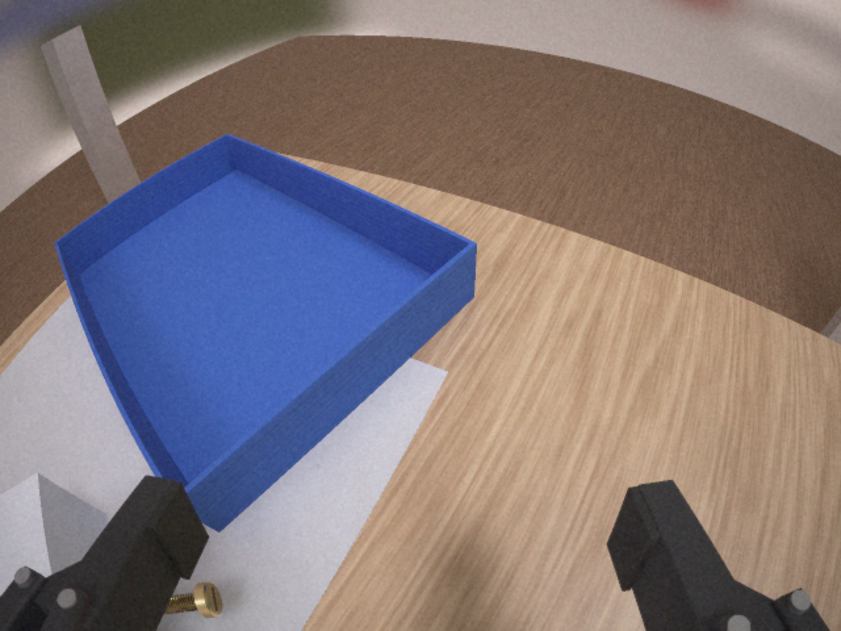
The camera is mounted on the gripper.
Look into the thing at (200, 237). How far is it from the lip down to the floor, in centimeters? 3.7 cm
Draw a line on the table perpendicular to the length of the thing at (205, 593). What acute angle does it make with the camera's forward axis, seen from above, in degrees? 19°
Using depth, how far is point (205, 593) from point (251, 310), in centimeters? 15.8 cm
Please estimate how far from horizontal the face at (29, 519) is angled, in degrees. 0°
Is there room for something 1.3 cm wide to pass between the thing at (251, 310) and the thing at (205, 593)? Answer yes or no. Yes
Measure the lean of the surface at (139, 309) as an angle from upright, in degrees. 90°
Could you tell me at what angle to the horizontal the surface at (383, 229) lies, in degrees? 90°
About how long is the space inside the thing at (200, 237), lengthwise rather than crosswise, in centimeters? 26.2 cm
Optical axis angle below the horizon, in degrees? 49°
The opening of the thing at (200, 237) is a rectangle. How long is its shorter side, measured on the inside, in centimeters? 17.3 cm
